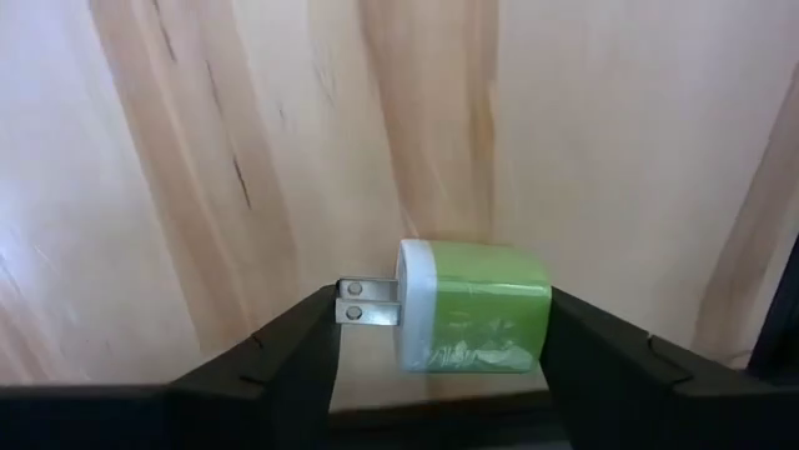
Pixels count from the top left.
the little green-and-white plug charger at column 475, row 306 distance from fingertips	0.9 inches
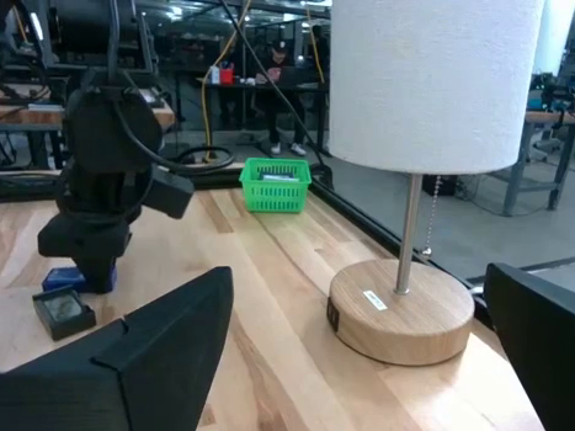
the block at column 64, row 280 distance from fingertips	15.7 inches
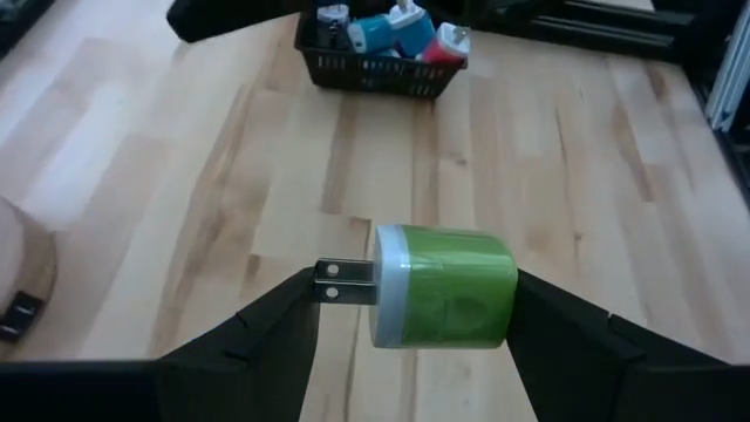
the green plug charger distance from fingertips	0.9 inches
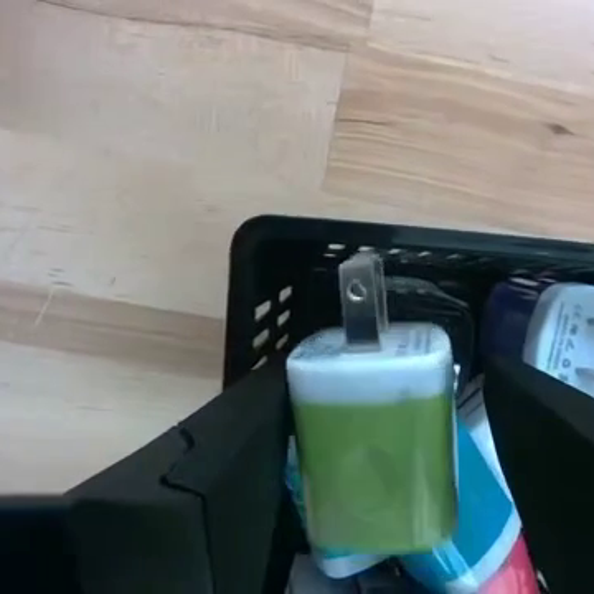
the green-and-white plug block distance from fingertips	0.9 inches
